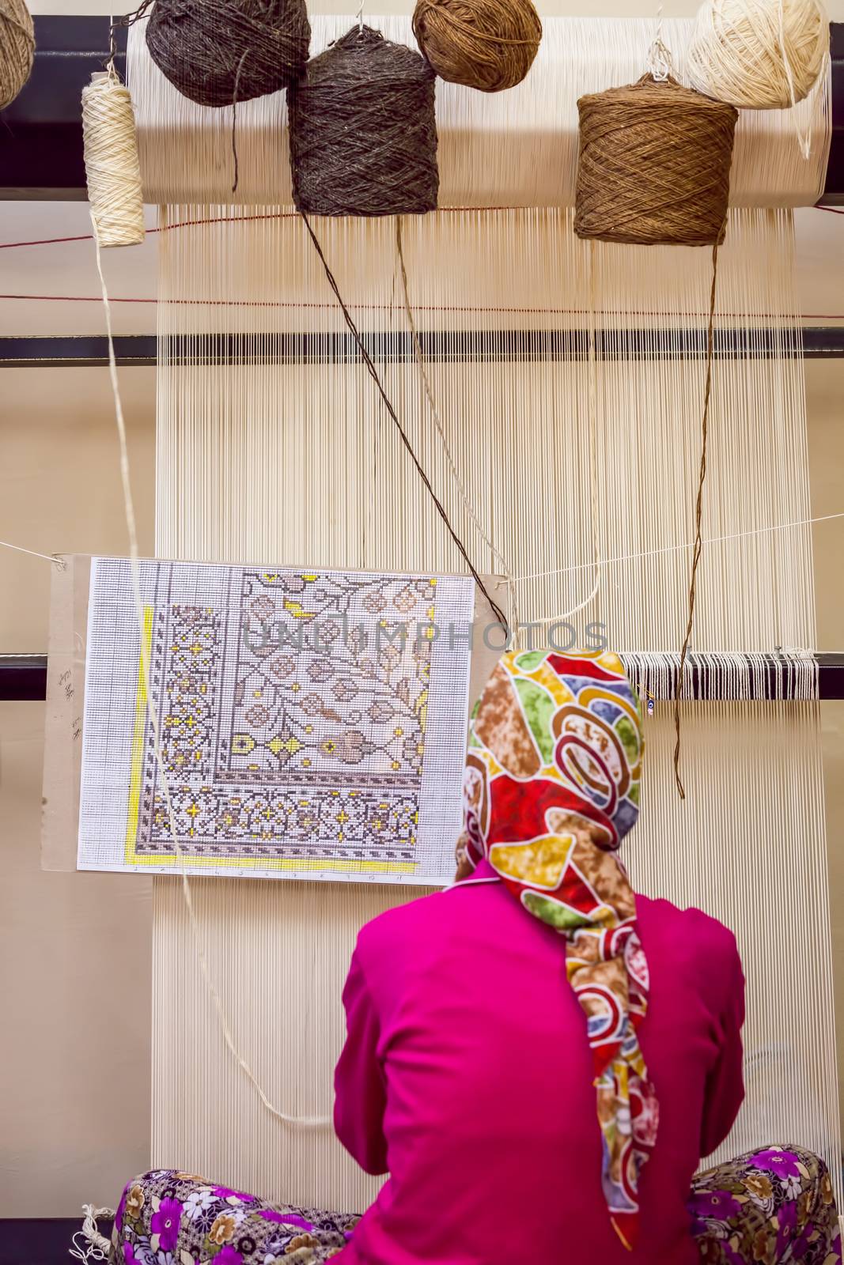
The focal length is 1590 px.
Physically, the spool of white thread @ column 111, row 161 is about 0.16 m in length.
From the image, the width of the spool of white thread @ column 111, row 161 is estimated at 0.05 m.
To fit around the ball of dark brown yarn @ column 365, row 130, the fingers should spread 0.13 m.
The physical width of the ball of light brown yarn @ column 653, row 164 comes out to 0.15 m.
